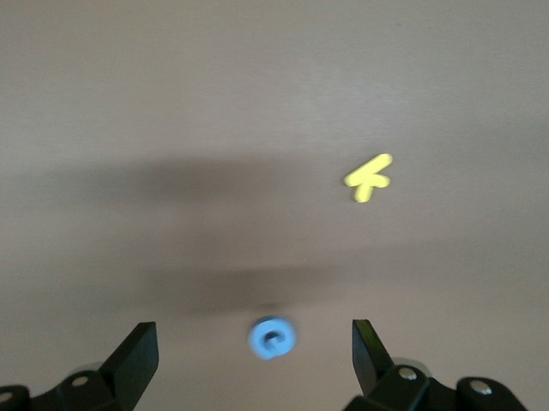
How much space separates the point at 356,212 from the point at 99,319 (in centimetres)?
21.1

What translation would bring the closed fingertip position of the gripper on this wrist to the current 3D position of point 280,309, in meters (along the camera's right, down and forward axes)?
(0.014, 0.019, 0.090)

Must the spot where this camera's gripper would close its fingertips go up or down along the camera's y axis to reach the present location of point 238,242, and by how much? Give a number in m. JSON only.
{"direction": "up", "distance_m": 0.033}

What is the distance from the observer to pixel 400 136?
23.2 cm

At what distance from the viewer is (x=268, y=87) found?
0.23 metres

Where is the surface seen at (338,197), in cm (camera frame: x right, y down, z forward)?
(4.5, -0.7, 23.9)

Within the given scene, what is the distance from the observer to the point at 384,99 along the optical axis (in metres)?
0.23

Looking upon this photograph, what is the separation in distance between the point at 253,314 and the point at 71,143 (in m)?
0.18

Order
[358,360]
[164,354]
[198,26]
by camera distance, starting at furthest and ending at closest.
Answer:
[164,354] > [198,26] > [358,360]

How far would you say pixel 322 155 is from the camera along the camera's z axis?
0.23 metres

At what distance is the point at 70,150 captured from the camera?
0.754 feet

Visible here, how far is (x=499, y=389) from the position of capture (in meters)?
0.09

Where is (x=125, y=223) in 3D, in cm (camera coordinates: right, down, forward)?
(-10.9, 1.2, 24.0)

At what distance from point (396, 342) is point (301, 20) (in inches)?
9.72

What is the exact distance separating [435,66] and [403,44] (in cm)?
2.6

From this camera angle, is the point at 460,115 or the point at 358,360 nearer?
the point at 358,360

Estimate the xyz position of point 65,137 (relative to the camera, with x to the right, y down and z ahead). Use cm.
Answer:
(-14.6, -4.8, 22.8)

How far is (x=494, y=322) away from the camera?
25.9 centimetres

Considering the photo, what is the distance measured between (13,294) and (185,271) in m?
0.13

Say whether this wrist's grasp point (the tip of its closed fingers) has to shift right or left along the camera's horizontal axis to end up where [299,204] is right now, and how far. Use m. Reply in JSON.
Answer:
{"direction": "right", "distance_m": 0.028}

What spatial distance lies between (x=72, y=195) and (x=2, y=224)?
57mm

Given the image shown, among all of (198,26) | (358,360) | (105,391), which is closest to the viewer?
(105,391)

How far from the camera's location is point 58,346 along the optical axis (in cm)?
25.6

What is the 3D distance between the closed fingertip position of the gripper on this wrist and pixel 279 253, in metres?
0.09

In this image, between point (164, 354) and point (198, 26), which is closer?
point (198, 26)

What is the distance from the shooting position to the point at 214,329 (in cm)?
25.6

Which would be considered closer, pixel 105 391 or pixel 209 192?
pixel 105 391
